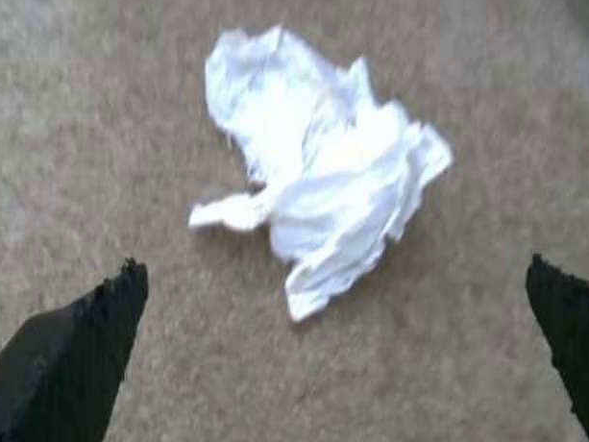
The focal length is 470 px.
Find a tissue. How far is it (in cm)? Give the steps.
Position in the image: (341, 166)
Endpoints: (205, 79), (386, 240)
Span in the image = √((386 - 205)² + (240 - 79)²) = 242 px
True span ≈ 10.3 cm
Distance from the camera = focal length · true span / span in the image = 470 · 10.3 / 242 = 20.0 cm
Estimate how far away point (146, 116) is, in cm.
21.1
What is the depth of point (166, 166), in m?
0.203
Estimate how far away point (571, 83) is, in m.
0.312
